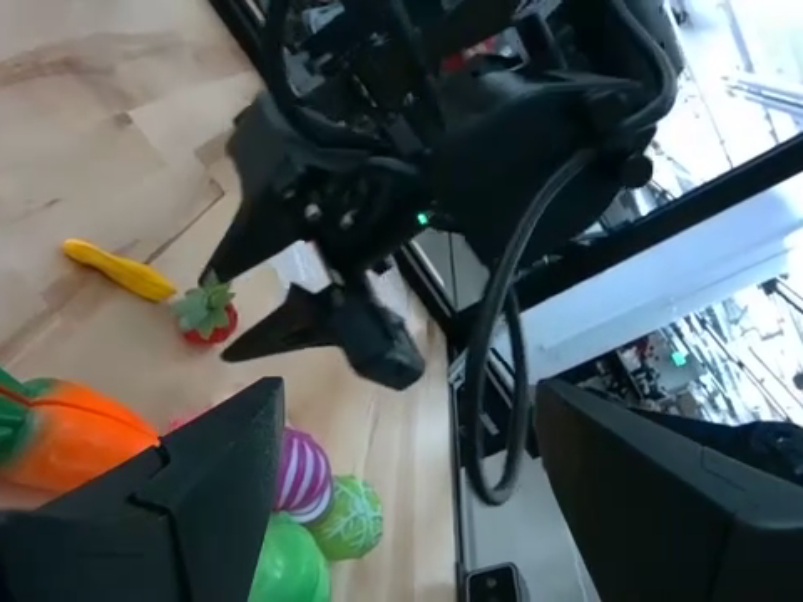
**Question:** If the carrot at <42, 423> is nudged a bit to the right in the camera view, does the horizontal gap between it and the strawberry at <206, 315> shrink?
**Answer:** Yes.

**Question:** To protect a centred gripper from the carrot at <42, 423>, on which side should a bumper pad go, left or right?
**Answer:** Left.

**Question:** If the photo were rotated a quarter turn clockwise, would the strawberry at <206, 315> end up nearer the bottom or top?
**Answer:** Top.

